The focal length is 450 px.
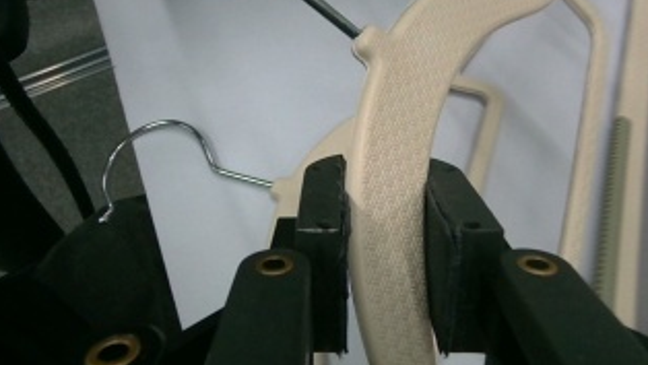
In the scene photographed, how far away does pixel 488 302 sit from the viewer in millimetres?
69

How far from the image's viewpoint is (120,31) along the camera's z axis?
24.4 cm

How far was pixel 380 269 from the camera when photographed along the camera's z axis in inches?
3.19

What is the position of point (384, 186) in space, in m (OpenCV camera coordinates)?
(0.011, 0.001, 0.081)

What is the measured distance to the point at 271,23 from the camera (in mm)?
233

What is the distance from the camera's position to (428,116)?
8.5 centimetres

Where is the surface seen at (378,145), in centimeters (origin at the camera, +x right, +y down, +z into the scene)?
(1.0, -0.7, 8.1)

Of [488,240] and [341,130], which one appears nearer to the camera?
[488,240]

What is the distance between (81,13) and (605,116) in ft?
4.602

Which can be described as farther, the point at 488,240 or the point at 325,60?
the point at 325,60

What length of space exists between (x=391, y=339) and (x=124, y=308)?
0.766ft

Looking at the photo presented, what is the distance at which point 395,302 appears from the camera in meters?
0.082

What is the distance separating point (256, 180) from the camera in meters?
0.182

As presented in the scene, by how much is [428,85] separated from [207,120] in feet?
0.456

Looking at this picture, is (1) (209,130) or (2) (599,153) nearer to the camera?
(2) (599,153)

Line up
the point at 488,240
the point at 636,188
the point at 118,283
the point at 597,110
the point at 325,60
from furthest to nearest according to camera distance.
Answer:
1. the point at 118,283
2. the point at 325,60
3. the point at 597,110
4. the point at 636,188
5. the point at 488,240

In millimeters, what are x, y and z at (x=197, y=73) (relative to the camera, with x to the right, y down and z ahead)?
(-62, -54, 220)

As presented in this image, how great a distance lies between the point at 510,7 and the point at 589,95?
0.112 m

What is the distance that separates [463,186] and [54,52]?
135.8 cm

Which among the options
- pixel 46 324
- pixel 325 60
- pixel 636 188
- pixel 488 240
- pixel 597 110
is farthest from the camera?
pixel 46 324

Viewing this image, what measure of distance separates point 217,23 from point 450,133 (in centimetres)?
13.7

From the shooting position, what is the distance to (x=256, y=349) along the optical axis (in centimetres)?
5.2

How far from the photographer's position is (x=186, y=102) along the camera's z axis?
8.30 inches
